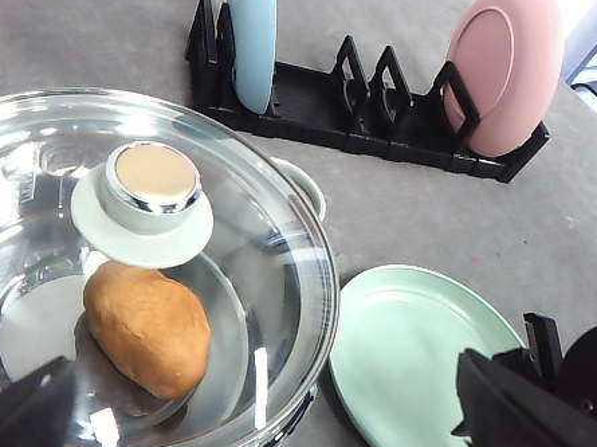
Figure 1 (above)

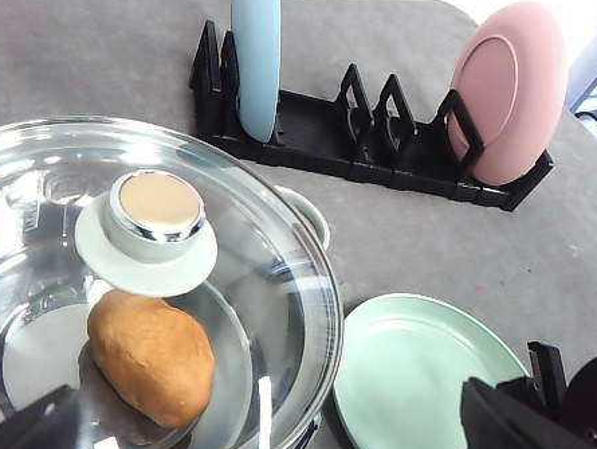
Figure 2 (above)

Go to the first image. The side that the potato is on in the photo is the left.
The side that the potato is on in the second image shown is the left.
